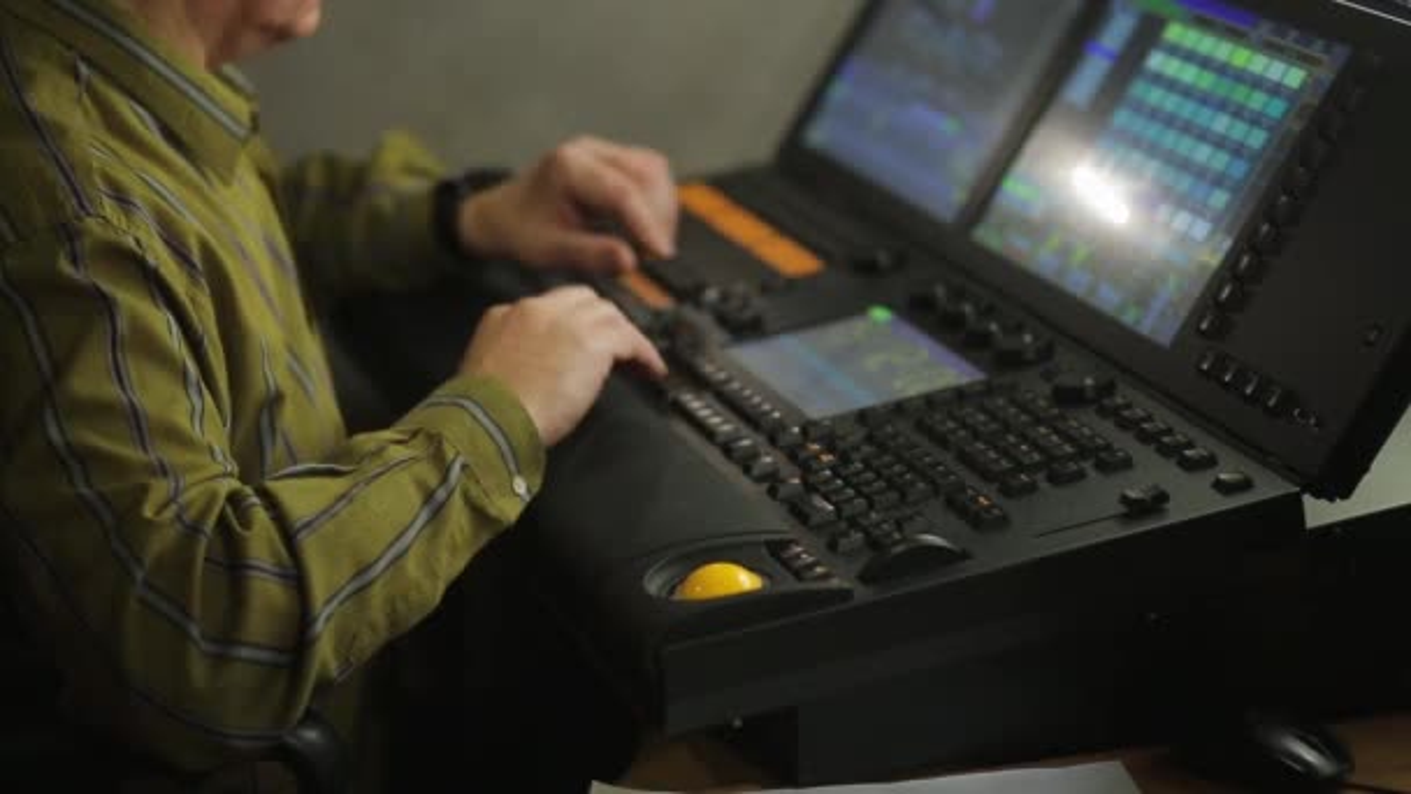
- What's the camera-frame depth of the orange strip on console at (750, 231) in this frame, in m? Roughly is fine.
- 2.0 m
